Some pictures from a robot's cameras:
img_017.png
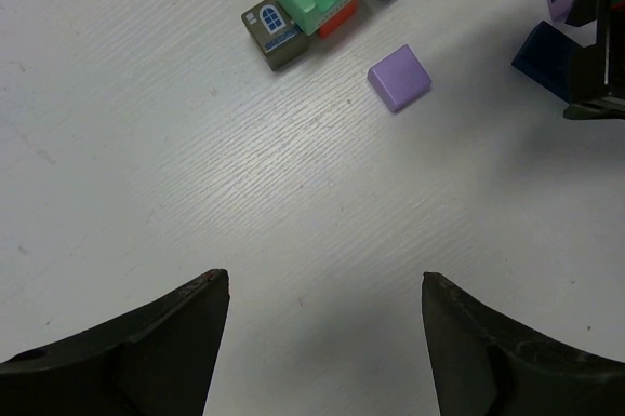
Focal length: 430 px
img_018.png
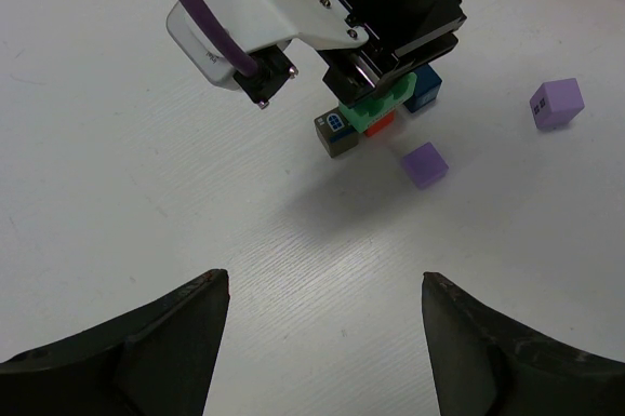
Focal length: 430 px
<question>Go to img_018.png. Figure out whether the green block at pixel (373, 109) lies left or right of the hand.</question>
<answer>Right</answer>
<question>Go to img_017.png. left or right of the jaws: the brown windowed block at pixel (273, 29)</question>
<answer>Left</answer>
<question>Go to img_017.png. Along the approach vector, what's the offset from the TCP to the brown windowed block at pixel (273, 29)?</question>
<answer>17.1 cm</answer>
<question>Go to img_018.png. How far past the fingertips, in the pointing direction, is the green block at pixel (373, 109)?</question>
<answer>21.4 cm</answer>
